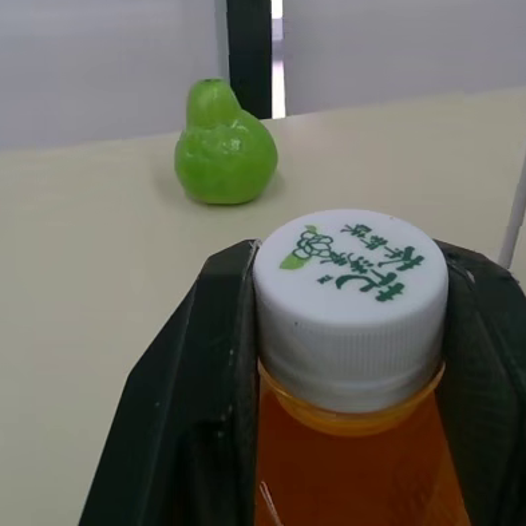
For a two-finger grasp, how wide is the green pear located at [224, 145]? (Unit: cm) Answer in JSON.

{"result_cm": 7.0}

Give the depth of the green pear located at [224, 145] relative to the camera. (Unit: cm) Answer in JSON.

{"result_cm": 36.2}

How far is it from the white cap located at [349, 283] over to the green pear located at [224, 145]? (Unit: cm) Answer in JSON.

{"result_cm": 29.5}

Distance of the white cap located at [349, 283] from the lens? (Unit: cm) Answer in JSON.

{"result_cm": 7.7}

